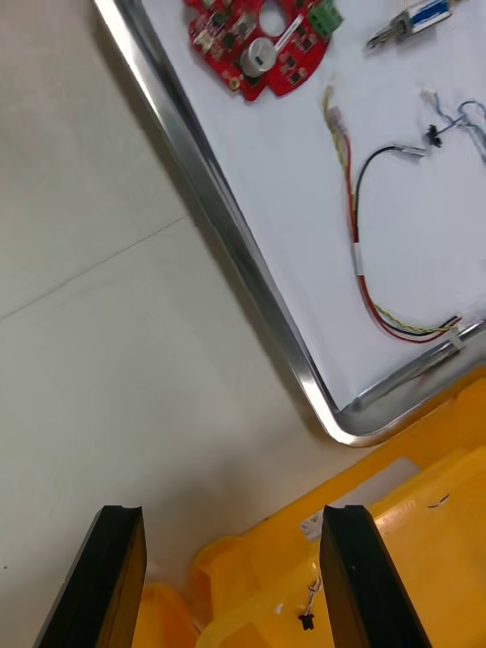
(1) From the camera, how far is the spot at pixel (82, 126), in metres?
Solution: 0.220 metres
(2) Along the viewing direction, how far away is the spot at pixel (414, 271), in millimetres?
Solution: 287 millimetres
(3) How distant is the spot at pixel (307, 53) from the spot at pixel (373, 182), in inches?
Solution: 3.5 inches
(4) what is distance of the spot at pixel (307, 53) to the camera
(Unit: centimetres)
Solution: 23.3 centimetres
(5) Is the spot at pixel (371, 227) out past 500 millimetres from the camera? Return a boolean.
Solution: false
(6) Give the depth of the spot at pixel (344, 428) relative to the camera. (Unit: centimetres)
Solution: 28.8 centimetres
